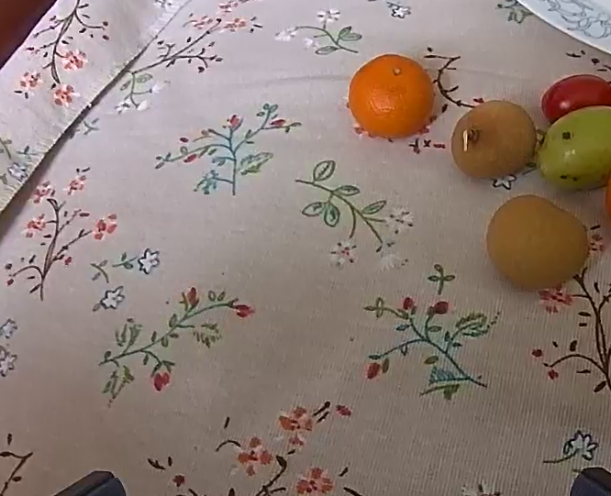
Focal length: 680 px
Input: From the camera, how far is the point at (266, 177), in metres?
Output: The point at (266, 177) sits about 0.250 metres away.
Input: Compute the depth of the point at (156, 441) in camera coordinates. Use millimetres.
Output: Roughly 200 millimetres from the viewpoint.
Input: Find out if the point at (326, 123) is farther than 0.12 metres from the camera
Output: yes
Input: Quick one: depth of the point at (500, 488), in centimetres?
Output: I'd say 17.1 centimetres.
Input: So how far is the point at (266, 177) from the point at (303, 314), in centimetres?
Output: Roughly 6.0 centimetres.
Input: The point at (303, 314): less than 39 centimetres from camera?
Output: yes
